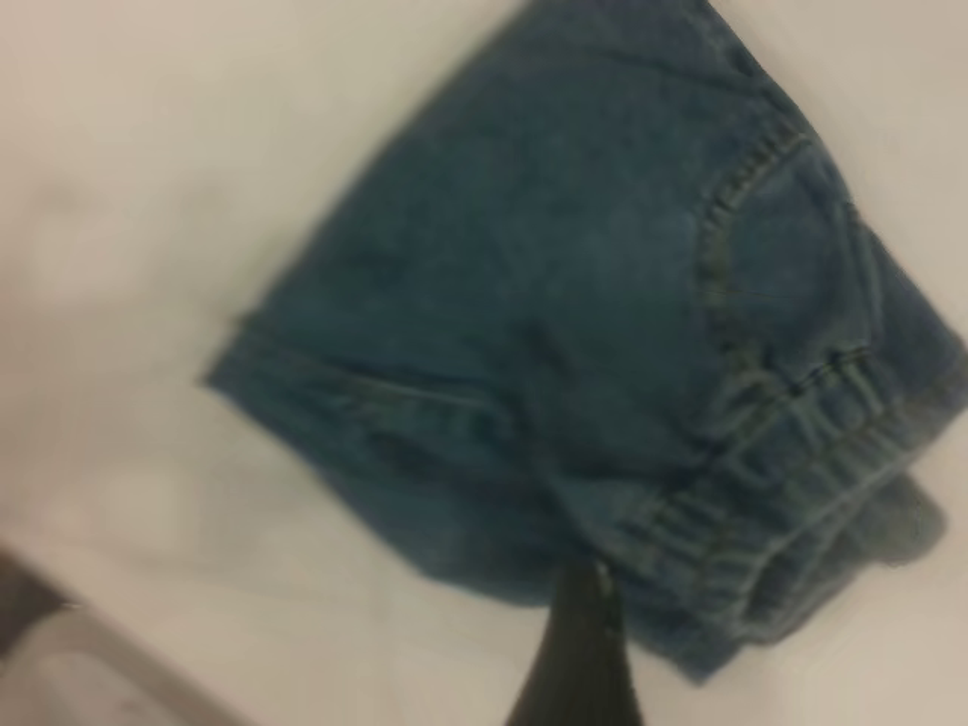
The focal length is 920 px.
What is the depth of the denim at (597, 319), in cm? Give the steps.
Real span ≈ 27.5 cm
Opposite edges: (396, 138), (870, 564)
Apparent span = sqrt((870 - 396)^2 + (564 - 138)^2) = 637 px
Depth = focal length * real span / apparent span = 920 * 27.5 / 637 = 39.7 cm
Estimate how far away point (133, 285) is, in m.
0.411
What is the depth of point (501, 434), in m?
0.390
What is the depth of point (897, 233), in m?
0.402
